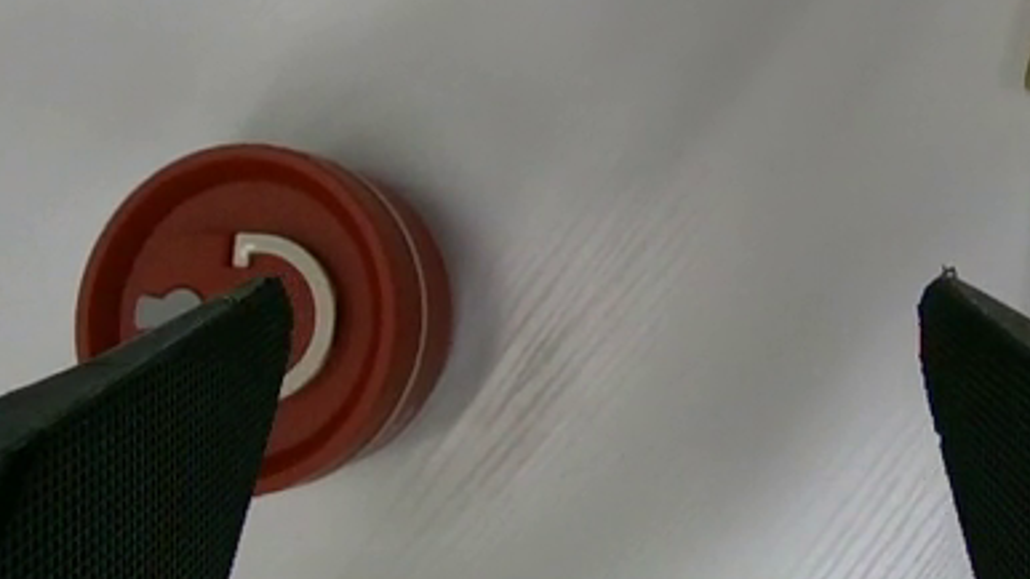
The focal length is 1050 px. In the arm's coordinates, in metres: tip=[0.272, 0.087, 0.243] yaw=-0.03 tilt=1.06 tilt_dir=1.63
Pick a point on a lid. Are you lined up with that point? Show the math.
Lid: pixel (236, 214)
Spot straight below the gripper: (704, 328)
Gap right in the image ≈ -0.153 m
Gap up in the image ≈ 0.036 m
Image right, in the arm's axes = (cos(yaw), sin(yaw)) = (cos(-0.03), sin(-0.03)) = (1.000, -0.030)
Image up, in the arm's axes = (-sin(yaw), cos(yaw)) = (0.030, 1.000)
Move = gap right * image right + gap up * image up = -0.153 * (1.000, -0.030) + 0.036 * (0.030, 1.000) = (-0.152, 0.041) m
Goal = tip + move = (0.272, 0.087) + (-0.152, 0.041) = (0.120, 0.128) m
Distance to move = sqrt((-0.152)^2 + 0.041^2) = 0.157 m
Lined up (within 0.02 m)? 0.157 >= 0.02, so no
